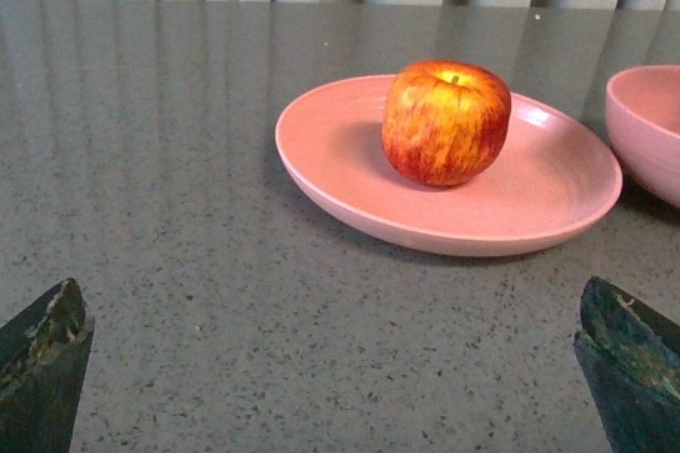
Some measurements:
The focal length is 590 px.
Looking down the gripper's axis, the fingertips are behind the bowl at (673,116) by eleven inches.
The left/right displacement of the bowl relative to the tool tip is ten inches right.
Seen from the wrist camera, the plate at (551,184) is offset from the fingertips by six inches right.
